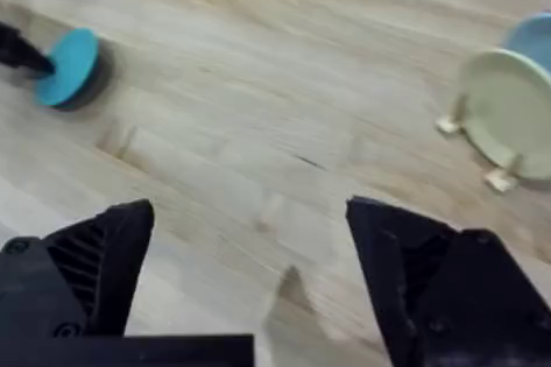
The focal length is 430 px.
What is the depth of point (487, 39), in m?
0.44
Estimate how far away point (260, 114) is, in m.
0.48
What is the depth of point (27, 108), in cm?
57.8
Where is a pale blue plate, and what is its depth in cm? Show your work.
Position in the image: (72, 56)
Edge pixels: (49, 105), (87, 29)
Size in pixels = sqrt((87 - 49)^2 + (105 - 29)^2) = 85 px
Physical size ≈ 11.1 cm
Depth = focal length * physical size / size in pixels = 430 * 11.1 / 85 = 56.2 cm
